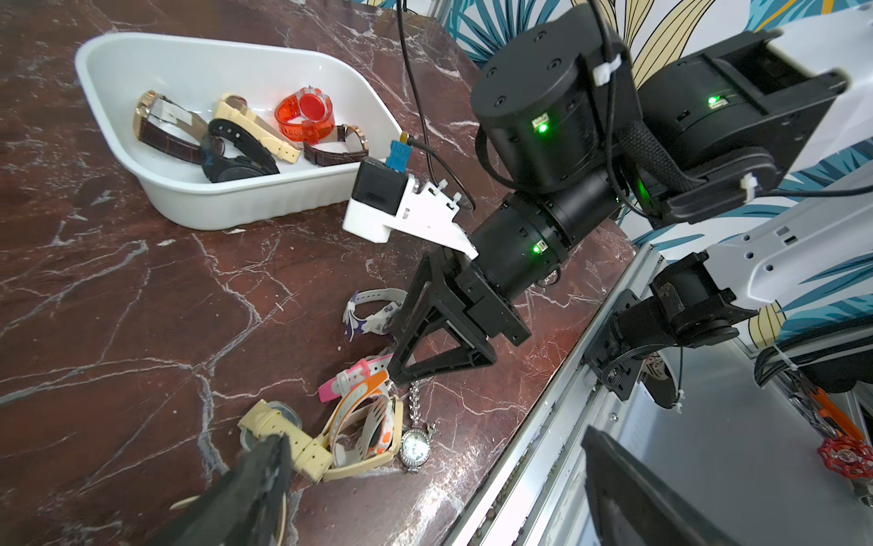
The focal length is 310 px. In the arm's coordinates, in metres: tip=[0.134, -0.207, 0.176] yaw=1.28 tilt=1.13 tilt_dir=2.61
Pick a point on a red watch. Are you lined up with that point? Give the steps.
Red watch: at (304, 112)
Where the gripper would land if lowered straight down: (332, 473)
Offset right in the image ≈ -0.096 m
Offset up in the image ≈ 0.334 m
Image right, in the arm's axes = (cos(yaw), sin(yaw)) = (cos(1.28), sin(1.28)) = (0.287, 0.958)
Image up, in the arm's axes = (-sin(yaw), cos(yaw)) = (-0.958, 0.287)
Move = offset right * image right + offset up * image up = -0.096 * (0.287, 0.958) + 0.334 * (-0.958, 0.287) = (-0.348, 0.004) m
New position = tip + move = (0.134, -0.207) + (-0.348, 0.004) = (-0.214, -0.203) m
Distance to move = sqrt((-0.348)^2 + 0.004^2) = 0.348 m
Lined up (within 0.02 m)? 0.348 >= 0.02, so no
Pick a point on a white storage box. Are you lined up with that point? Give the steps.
White storage box: at (125, 63)
Where the gripper would land if lowered straight down: (332, 473)
Offset right in the image ≈ -0.223 m
Offset up in the image ≈ 0.263 m
Image right, in the arm's axes = (cos(yaw), sin(yaw)) = (cos(1.28), sin(1.28)) = (0.287, 0.958)
Image up, in the arm's axes = (-sin(yaw), cos(yaw)) = (-0.958, 0.287)
Move = offset right * image right + offset up * image up = -0.223 * (0.287, 0.958) + 0.263 * (-0.958, 0.287) = (-0.316, -0.138) m
New position = tip + move = (0.134, -0.207) + (-0.316, -0.138) = (-0.182, -0.345) m
Distance to move = sqrt((-0.316)^2 + (-0.138)^2) = 0.345 m
Lined up (within 0.02 m)? 0.345 >= 0.02, so no
